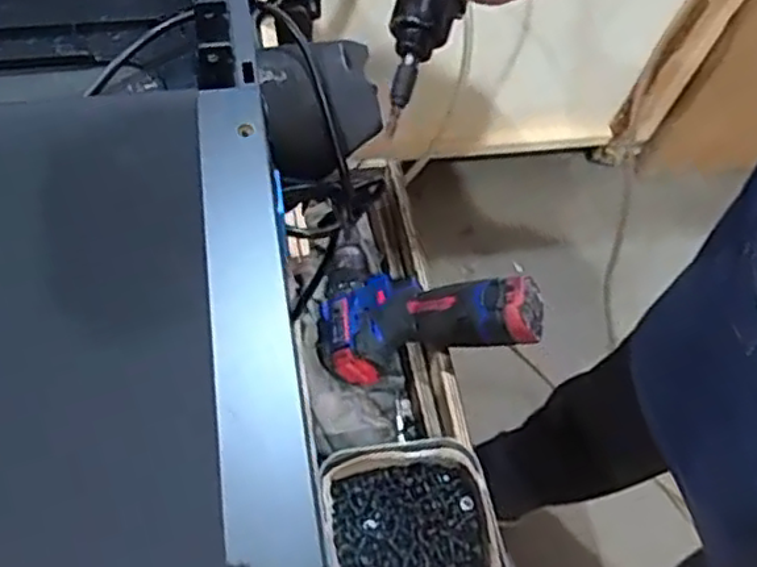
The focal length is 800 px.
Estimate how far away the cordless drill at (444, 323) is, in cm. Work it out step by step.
Opposite edges: (317, 346), (539, 290)
Physical size ≈ 19.9 cm
Size in the image = √((539 - 317)² + (346 - 290)²) = 229 px
Depth = focal length × physical size / size in the image = 800 × 19.9 / 229 = 69.5 cm
